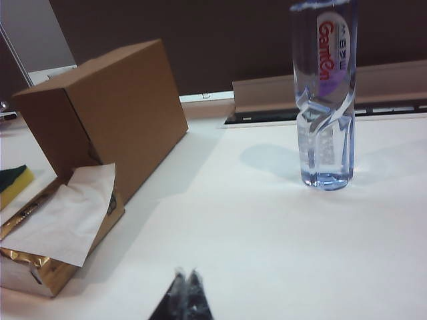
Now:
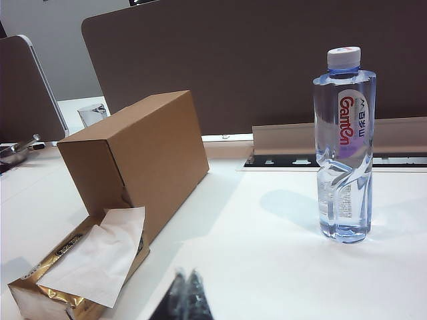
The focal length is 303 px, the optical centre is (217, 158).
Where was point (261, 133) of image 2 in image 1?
[241, 89]
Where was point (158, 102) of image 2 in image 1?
[125, 52]
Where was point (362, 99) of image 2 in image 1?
[343, 25]
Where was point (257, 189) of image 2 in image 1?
[238, 145]
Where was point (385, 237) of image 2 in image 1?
[368, 181]
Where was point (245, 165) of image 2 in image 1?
[225, 123]
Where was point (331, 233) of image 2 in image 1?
[312, 182]
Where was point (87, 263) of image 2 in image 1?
[52, 223]
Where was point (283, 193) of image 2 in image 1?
[265, 147]
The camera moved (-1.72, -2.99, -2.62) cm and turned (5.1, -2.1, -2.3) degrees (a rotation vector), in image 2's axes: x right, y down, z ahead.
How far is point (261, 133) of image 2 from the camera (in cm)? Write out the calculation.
In image 1: (241, 89)
Lens distortion: small
Without the rotation = (241, 89) rotated by (-5.1, 2.1, 2.3) degrees = (254, 118)
Parallax in y = 118 − 133 = -15 px
Pixels from centre = 118 − 158 = -40 px
Depth = (focal length × move down − pixels from centre × move ahead) ÷ parallax = (303 × (-2.99) − (-40) × (-2.62)) ÷ (-15) = (-905.97 − 104.8) ÷ (-15) = -1010.77 ÷ (-15) = 67.4 cm
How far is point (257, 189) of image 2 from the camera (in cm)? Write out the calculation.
In image 1: (238, 145)
Lens distortion: small
Without the rotation = (238, 145) rotated by (-5.1, 2.1, 2.3) degrees = (249, 173)
Parallax in y = 173 − 189 = -16 px
Pixels from centre = 173 − 158 = 15 px
Depth = (focal length × move down − pixels from centre × move ahead) ÷ parallax = (303 × (-2.99) − 15 × (-2.62)) ÷ (-16) = (-905.97 − (-39.3)) ÷ (-16) = -866.67 ÷ (-16) = 54.2 cm
